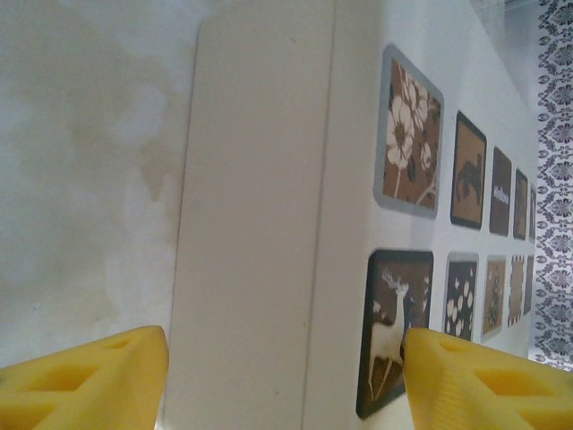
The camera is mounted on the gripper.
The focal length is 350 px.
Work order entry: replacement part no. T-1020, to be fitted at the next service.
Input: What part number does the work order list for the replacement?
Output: The work order lists part number T-1020.
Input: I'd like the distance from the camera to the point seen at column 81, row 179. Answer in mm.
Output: ~112 mm
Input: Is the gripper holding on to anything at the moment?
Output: No, its yellow fingers are apart with nothing gripped between them.
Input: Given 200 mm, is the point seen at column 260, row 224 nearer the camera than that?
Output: yes
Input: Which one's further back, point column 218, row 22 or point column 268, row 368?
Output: point column 218, row 22
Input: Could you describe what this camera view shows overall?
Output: Two yellow gripper fingers reach in from the bottom corners toward a pale, smooth-edged surface decorated with rows of brown, black and cream picture squares. A mottled pale surface fills the left side, and a dark ornate pattern on white runs along the right edge.
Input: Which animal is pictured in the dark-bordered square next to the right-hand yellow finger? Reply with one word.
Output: Deer
